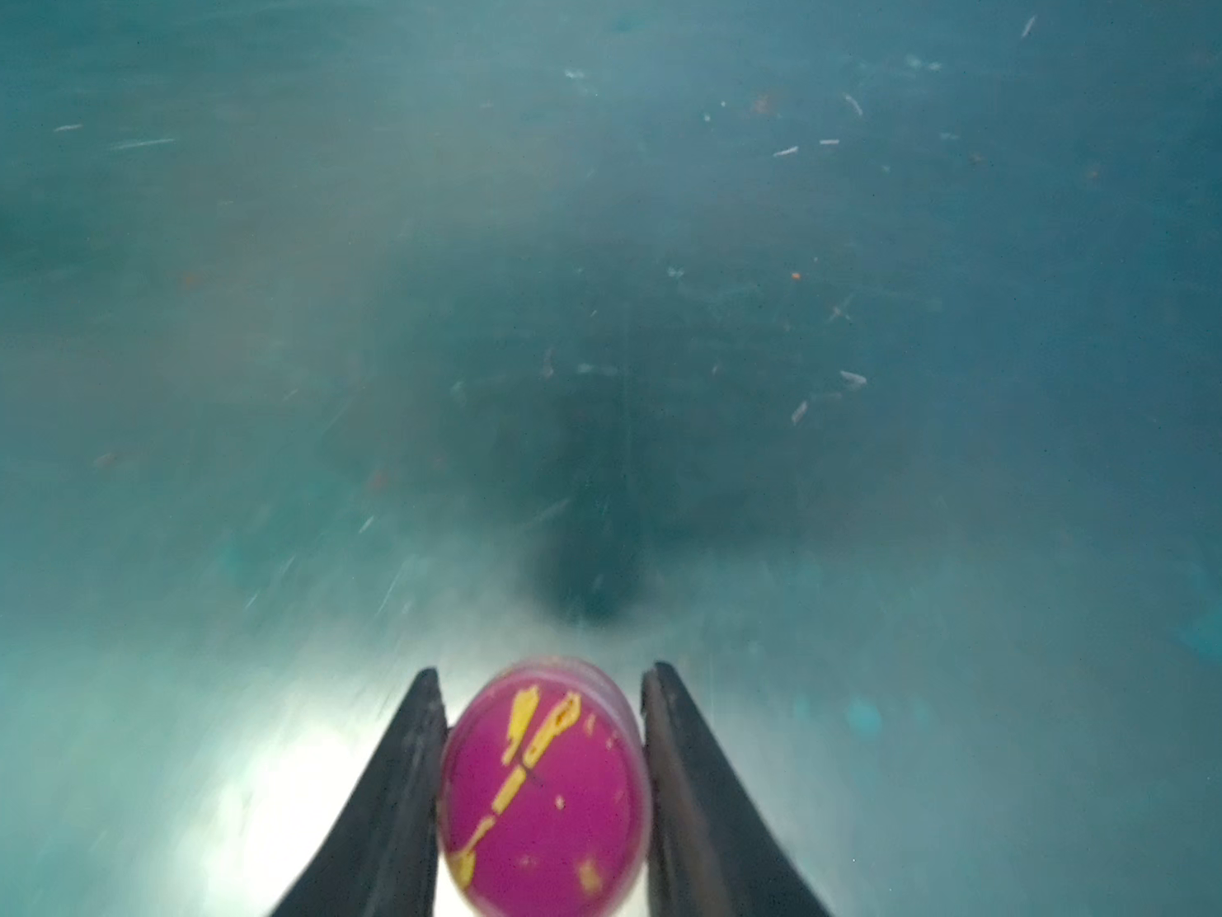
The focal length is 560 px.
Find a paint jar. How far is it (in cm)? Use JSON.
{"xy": [546, 798], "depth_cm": 7.6}
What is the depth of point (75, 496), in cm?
15.9
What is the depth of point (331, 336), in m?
0.155
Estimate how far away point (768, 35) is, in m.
0.148
